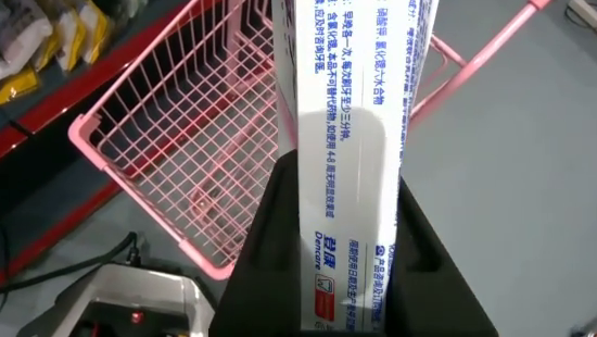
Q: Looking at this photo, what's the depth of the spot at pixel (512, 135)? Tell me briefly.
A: About 129.9 cm.
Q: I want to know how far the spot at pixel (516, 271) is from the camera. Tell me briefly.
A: Somewhere near 121.2 cm.
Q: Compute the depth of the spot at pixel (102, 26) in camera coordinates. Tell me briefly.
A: It's about 73.9 cm away.
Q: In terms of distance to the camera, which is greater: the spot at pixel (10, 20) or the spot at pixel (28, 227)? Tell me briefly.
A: Probably the spot at pixel (28, 227).
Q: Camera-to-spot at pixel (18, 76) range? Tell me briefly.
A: About 74.2 cm.
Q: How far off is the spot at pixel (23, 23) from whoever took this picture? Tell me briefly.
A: Close to 70.6 cm.
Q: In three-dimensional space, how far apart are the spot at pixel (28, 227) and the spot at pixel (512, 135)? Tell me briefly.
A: roughly 165.6 cm
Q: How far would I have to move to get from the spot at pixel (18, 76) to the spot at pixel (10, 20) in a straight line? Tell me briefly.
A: Roughly 10.8 cm.
